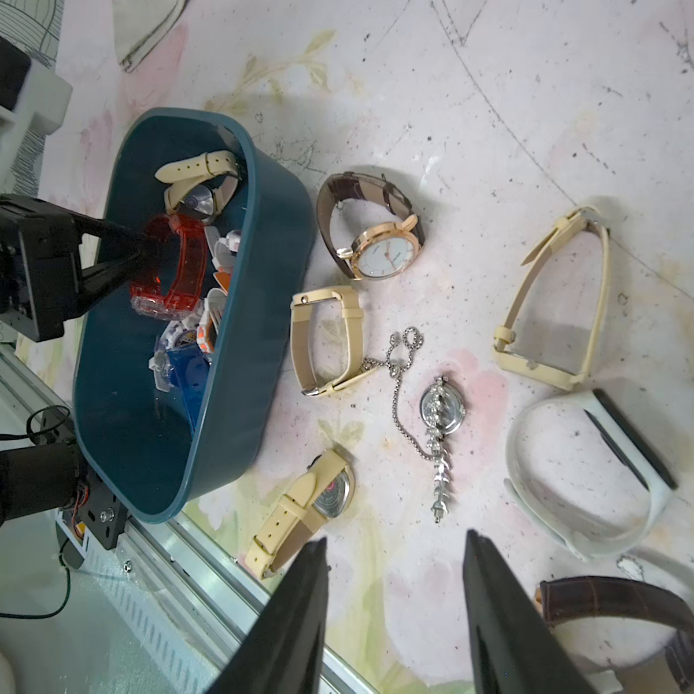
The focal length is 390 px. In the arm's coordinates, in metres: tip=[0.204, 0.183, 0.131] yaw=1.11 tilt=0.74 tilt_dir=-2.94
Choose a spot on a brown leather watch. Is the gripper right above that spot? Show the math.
Brown leather watch: at (635, 605)
Going straight down, the gripper lands at: (504, 471)
Error right in the picture ≈ 0.053 m
Error up in the picture ≈ -0.039 m
Picture right, in the arm's axes = (cos(yaw), sin(yaw)) = (cos(1.11), sin(1.11)) = (0.445, 0.896)
Picture up, in the arm's axes = (-sin(yaw), cos(yaw)) = (-0.896, 0.445)
Move = error right × picture right + error up × picture up = 0.053 × (0.445, 0.896) + (-0.039) × (-0.896, 0.445) = (0.059, 0.030) m
Target = tip + move = (0.204, 0.183) + (0.059, 0.030) = (0.263, 0.213) m
Distance to move = √(0.059² + 0.030²) = 0.066 m
Lined up (within 0.02 m)? 0.066 ≥ 0.02, so no
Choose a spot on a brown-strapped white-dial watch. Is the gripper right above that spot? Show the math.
Brown-strapped white-dial watch: at (377, 241)
Going straight down, the gripper lands at: (504, 471)
Error right in the picture ≈ -0.055 m
Error up in the picture ≈ 0.109 m
Picture right, in the arm's axes = (cos(yaw), sin(yaw)) = (cos(1.11), sin(1.11)) = (0.445, 0.896)
Picture up, in the arm's axes = (-sin(yaw), cos(yaw)) = (-0.896, 0.445)
Move = error right × picture right + error up × picture up = -0.055 × (0.445, 0.896) + 0.109 × (-0.896, 0.445) = (-0.122, -0.001) m
Target = tip + move = (0.204, 0.183) + (-0.122, -0.001) = (0.082, 0.182) m
Distance to move = √((-0.122)² + (-0.001)²) = 0.122 m
Lined up (within 0.02 m)? 0.122 ≥ 0.02, so no
